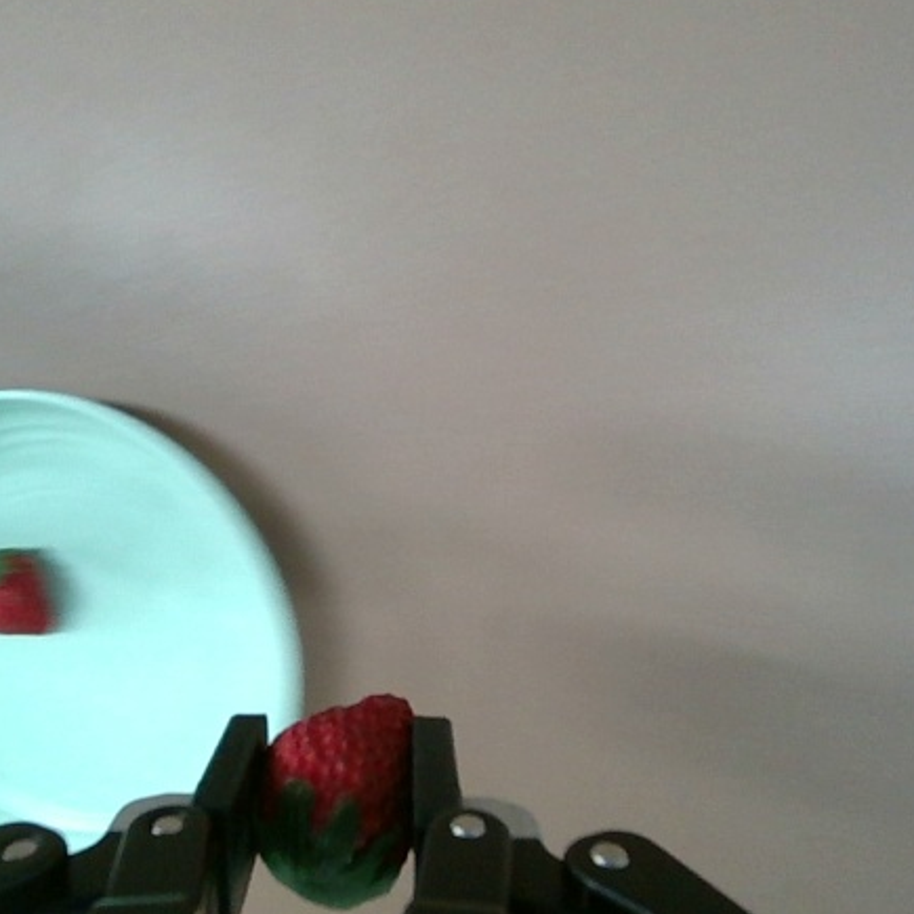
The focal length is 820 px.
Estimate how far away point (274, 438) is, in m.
0.301
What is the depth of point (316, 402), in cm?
29.6
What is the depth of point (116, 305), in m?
0.303
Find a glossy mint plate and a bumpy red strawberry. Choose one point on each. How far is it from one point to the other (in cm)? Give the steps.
Glossy mint plate: pixel (162, 665), depth ≈ 31.6 cm
Bumpy red strawberry: pixel (335, 788), depth ≈ 13.6 cm
Difference across the image ≈ 8.1 cm
Depth difference = 31.6 - 13.6 = 18.0 cm
Total distance = sqrt(difference across the image^2 + depth difference^2) = sqrt(8.1^2 + 18.0^2) = 19.7 cm
